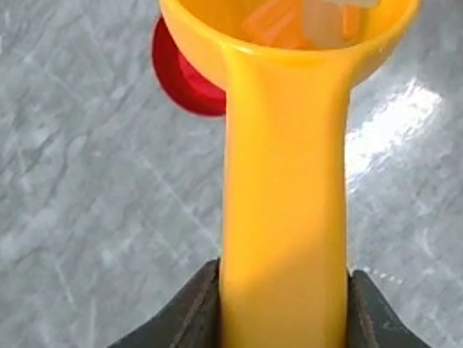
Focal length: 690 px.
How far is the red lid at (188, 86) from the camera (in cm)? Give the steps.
True size ≈ 4.9 cm
Opposite edges: (152, 42), (214, 116)
Apparent size = √((214 − 152)² + (116 − 42)²) = 97 px
Depth = focal length × true size / apparent size = 690 × 4.9 / 97 = 34.9 cm
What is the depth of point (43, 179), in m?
0.392
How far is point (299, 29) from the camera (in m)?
0.168
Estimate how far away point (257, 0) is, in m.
0.172
